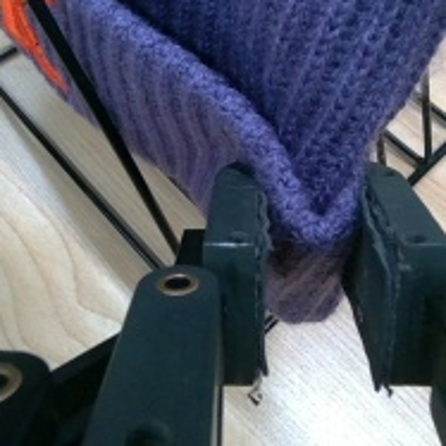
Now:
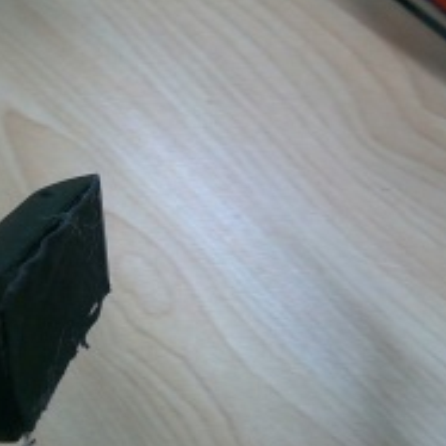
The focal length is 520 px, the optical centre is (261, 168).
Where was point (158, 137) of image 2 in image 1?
out of view
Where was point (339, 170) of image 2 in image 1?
out of view
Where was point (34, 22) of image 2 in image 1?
out of view
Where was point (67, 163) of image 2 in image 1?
out of view
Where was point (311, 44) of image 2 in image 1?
out of view
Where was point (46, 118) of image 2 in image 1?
out of view
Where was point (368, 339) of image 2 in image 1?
out of view
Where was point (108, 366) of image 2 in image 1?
out of view
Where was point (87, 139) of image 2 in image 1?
out of view
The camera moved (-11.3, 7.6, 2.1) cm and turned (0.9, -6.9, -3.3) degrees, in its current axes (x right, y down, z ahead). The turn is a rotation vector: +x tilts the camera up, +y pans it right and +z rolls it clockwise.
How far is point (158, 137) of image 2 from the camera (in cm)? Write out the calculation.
Match in image 1: out of view, so can't triangulate
Depth by eye ≈ 19.1 cm
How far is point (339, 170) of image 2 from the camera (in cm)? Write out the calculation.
Match in image 1: out of view, so can't triangulate
Depth by eye ≈ 18.3 cm
